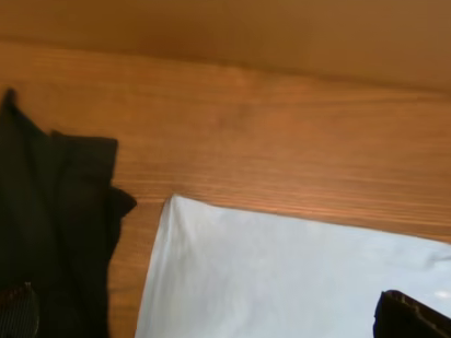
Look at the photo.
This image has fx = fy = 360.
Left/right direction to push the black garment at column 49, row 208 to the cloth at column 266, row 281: right.
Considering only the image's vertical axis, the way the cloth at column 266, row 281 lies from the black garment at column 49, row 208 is down.
